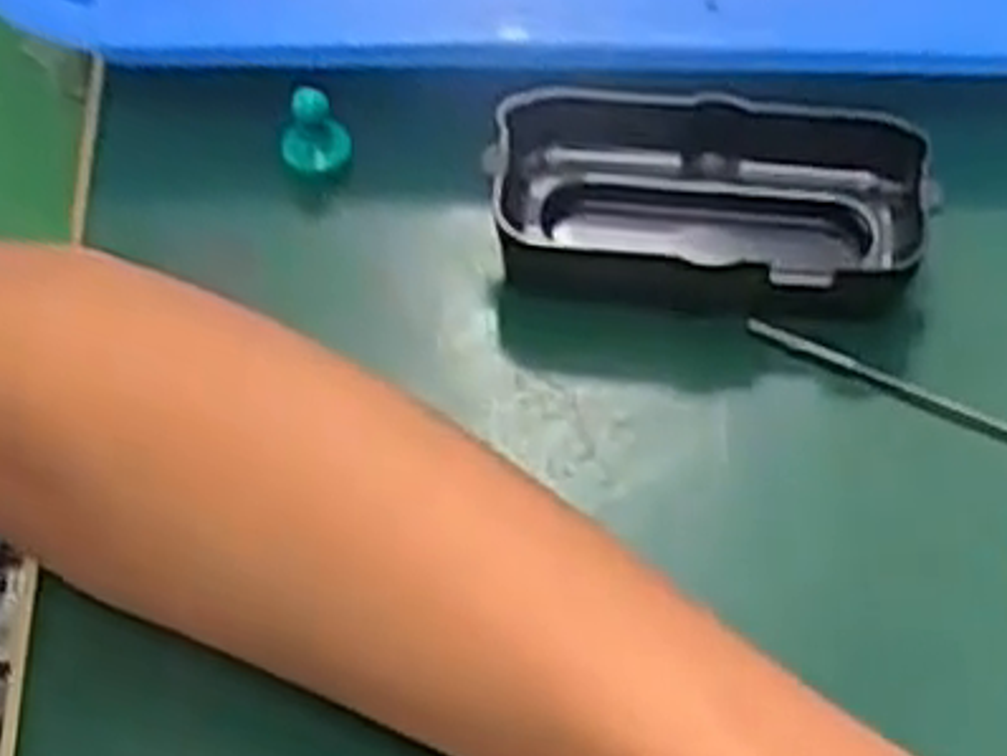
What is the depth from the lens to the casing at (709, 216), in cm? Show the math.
Edges: (491, 191), (925, 216)
Real size parallel to the image plane ≈ 11.2 cm
Apparent size = √((925 - 491)² + (216 - 191)²) = 435 px
Focal length ≈ 1670 px
Depth = focal length · real size / apparent size = 1670 · 11.2 / 435 = 43.0 cm
